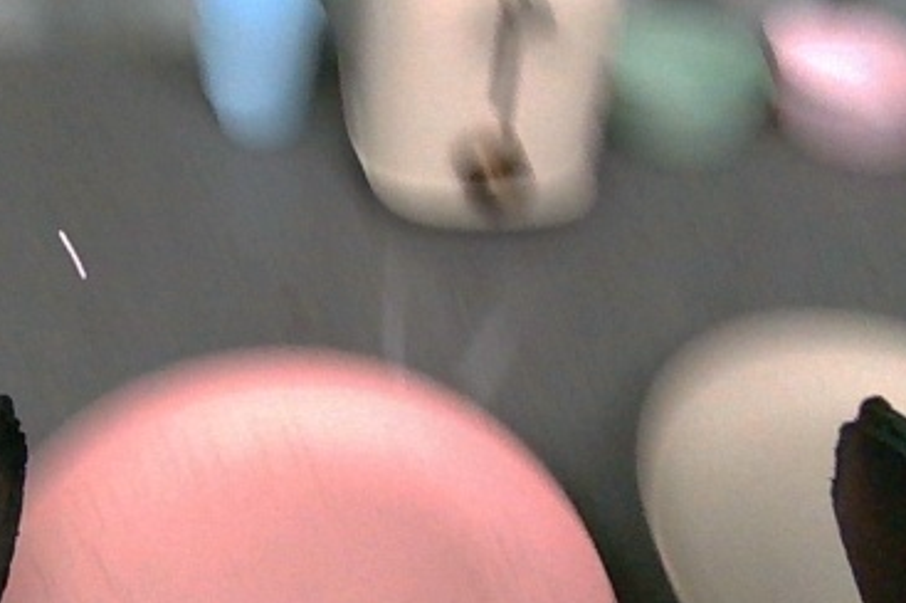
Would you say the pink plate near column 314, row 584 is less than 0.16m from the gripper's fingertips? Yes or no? no
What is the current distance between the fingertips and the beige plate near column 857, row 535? around 0.043m
